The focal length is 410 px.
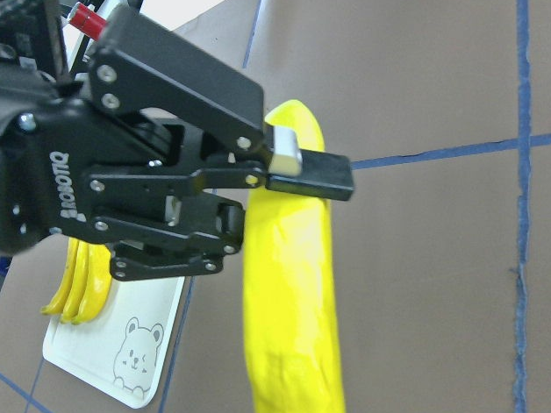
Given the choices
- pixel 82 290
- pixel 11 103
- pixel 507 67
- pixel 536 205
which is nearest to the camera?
pixel 11 103

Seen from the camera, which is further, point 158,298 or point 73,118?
point 158,298

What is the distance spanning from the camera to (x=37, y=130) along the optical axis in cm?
15.8

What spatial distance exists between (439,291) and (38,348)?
31.28 inches

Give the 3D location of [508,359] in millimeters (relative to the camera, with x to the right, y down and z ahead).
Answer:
(171, 113, 297)

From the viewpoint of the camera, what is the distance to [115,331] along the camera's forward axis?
2.116 feet

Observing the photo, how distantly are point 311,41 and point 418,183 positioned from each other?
29.0 cm

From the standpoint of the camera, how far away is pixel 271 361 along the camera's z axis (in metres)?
0.16

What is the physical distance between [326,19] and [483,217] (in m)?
0.37

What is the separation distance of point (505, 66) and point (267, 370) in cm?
36.1

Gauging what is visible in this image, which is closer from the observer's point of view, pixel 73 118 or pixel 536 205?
pixel 73 118

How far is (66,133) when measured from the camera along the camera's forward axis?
0.16 meters

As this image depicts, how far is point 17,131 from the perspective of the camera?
0.511ft

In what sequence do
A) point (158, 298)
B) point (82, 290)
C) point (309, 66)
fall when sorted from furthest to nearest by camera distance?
point (82, 290)
point (158, 298)
point (309, 66)

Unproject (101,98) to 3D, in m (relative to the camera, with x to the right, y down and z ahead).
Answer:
(-0.064, -0.040, 0.149)

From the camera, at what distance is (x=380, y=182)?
419mm

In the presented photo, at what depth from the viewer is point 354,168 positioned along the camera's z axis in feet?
1.47

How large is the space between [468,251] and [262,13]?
530 mm

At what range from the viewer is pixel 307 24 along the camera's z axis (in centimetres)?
59.0

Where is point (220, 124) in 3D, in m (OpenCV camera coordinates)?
(-0.021, -0.032, 0.157)

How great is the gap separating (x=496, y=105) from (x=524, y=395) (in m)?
0.24

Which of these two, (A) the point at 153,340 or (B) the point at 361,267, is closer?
(B) the point at 361,267

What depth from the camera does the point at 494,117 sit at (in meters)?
0.36
